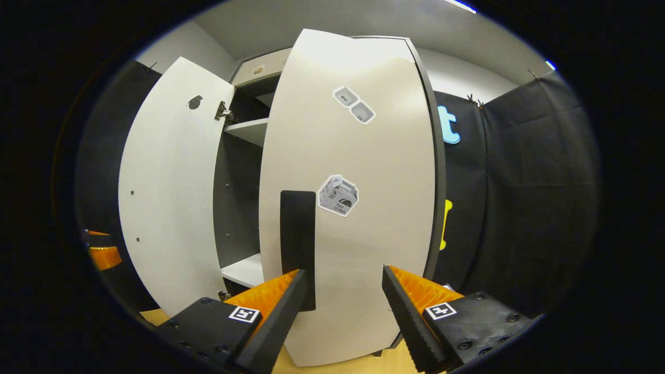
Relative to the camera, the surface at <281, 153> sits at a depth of 26.7 centimetres.
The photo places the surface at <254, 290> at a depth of 9.4 centimetres.
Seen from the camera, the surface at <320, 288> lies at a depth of 25.6 centimetres.
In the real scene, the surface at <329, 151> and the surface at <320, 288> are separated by 25.9 centimetres, point to point.
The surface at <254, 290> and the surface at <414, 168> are 26.4 centimetres apart.
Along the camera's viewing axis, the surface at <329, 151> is 26.2 centimetres out.
